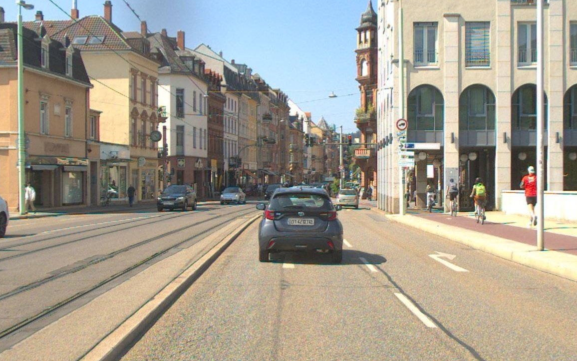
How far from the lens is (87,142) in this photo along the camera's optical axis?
57.1 metres

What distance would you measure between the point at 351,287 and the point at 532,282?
127 inches

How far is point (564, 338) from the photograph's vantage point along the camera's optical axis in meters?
8.29

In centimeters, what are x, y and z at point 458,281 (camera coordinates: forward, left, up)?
(1345, -285, -161)

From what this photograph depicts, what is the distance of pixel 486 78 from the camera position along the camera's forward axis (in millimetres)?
44192

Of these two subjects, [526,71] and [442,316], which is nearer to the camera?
[442,316]

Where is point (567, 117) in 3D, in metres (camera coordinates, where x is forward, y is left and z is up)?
(44.45, -15.50, 3.35)

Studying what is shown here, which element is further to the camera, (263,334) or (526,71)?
(526,71)

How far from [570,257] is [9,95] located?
3851 cm

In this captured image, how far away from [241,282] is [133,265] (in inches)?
120

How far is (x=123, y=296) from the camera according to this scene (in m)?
10.7

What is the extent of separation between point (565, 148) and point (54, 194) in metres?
32.1

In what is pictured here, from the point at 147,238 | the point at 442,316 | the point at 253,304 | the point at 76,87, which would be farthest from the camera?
the point at 76,87

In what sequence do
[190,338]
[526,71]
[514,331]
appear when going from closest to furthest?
[190,338] → [514,331] → [526,71]

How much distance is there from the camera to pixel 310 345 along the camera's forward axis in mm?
7864

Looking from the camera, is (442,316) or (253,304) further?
(253,304)

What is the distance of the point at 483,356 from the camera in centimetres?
738

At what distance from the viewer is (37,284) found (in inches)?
491

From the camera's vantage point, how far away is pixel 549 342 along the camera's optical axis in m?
8.21

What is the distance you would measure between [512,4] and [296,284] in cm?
3533

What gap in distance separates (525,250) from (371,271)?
4701mm

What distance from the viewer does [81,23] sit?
6953 cm

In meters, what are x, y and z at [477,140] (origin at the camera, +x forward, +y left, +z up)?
(44.46, -10.47, 2.13)
